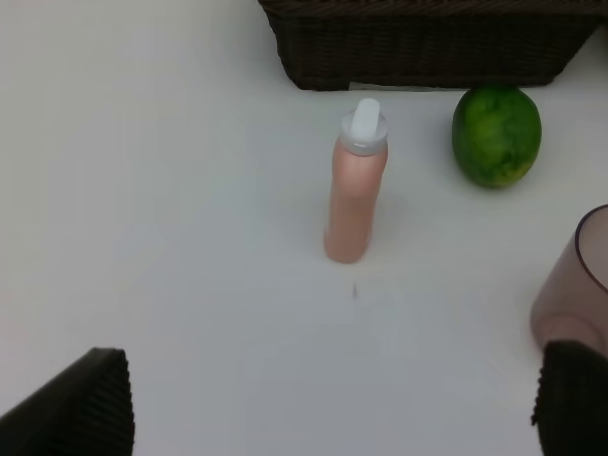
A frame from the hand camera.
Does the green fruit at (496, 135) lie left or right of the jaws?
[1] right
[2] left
1
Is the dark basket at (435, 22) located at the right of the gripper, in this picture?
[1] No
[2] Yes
2
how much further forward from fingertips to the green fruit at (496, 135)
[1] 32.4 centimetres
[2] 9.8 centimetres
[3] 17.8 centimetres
1
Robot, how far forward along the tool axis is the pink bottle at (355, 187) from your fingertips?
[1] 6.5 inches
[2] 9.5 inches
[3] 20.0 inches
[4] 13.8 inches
2
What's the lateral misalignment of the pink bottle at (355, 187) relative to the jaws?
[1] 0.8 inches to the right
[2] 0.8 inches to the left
1
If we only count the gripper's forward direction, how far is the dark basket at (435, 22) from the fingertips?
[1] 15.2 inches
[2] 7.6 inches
1
